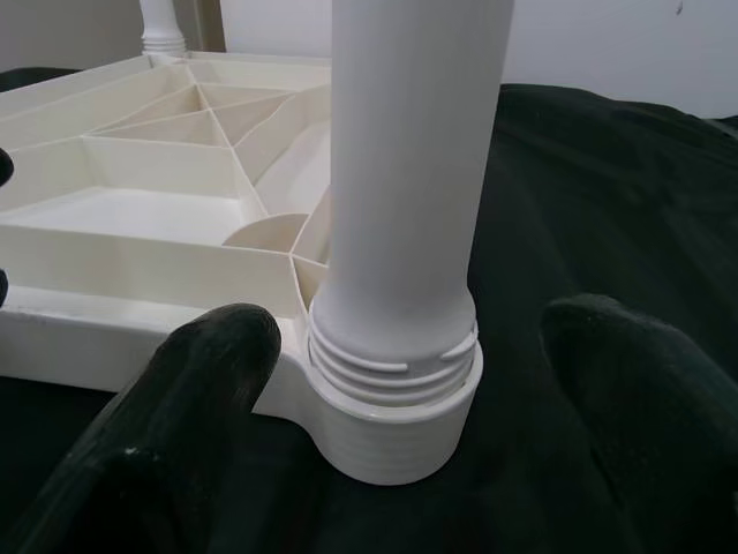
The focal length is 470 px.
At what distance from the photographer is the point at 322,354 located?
131mm

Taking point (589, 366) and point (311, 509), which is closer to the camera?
point (589, 366)

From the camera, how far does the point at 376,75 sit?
0.089 metres

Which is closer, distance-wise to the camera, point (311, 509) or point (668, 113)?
point (311, 509)

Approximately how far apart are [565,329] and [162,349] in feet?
0.246

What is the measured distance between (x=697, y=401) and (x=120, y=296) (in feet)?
0.631

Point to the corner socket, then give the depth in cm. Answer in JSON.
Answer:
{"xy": [392, 427], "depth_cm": 12.8}

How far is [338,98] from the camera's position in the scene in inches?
3.86

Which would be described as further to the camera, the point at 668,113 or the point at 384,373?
the point at 668,113

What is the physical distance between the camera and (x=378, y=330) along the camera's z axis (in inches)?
4.71

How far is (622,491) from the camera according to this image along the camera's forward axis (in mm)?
75

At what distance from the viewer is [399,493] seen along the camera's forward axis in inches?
5.82

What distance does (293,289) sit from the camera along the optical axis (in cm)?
17.2

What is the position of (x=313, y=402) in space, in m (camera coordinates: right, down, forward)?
(-0.017, 0.040, 0.142)

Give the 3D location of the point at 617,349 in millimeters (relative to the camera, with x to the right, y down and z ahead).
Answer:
(41, 13, 76)

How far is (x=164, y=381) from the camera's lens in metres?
0.065

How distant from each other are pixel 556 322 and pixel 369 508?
88 mm
